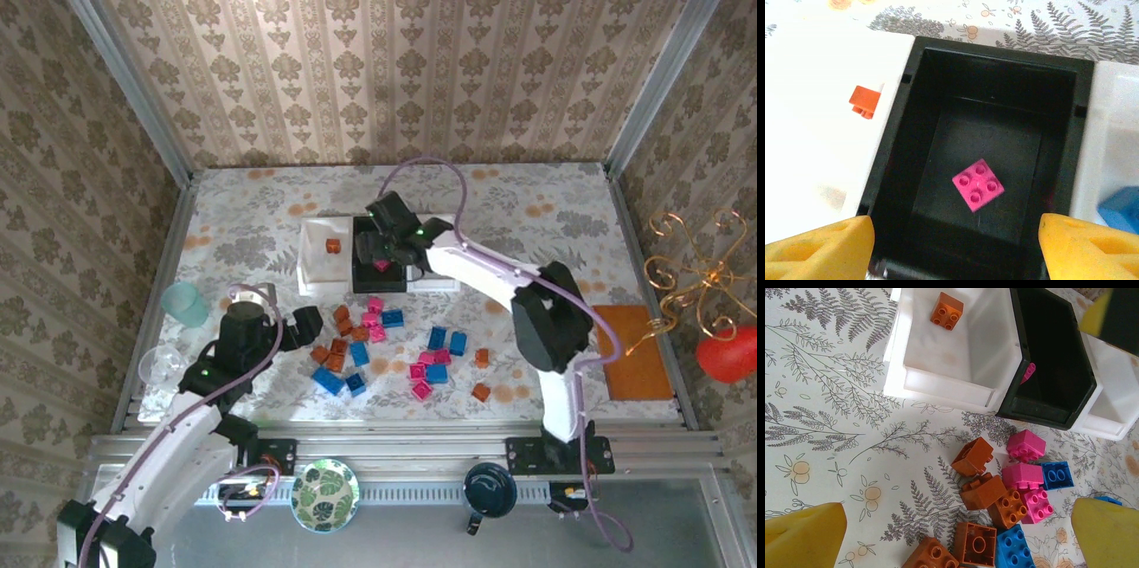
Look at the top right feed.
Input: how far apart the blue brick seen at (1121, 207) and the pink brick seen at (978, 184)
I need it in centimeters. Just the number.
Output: 10
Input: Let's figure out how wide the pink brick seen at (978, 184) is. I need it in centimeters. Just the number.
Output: 3
